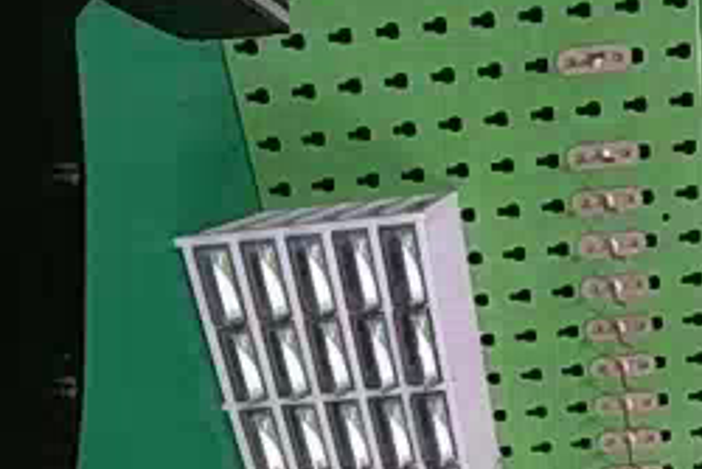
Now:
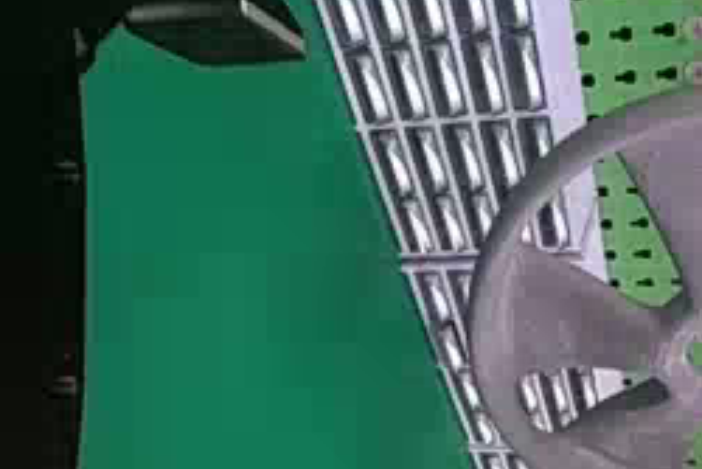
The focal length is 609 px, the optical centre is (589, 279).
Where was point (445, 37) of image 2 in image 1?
[332, 315]
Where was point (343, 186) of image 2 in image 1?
out of view
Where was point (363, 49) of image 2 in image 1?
[240, 326]
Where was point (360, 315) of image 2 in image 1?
out of view
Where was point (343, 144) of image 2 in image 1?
[205, 428]
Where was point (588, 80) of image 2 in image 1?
[488, 338]
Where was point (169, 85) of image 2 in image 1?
out of view
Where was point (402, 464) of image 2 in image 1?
out of view
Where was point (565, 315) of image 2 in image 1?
out of view
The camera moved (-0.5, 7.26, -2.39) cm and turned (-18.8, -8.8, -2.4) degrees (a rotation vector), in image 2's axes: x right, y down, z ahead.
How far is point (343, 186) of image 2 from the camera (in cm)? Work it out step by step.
Match in image 1: out of view, so can't triangulate
Depth ≈ 63.6 cm
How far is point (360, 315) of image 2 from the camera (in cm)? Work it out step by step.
Match in image 1: out of view, so can't triangulate
Depth ≈ 67.4 cm
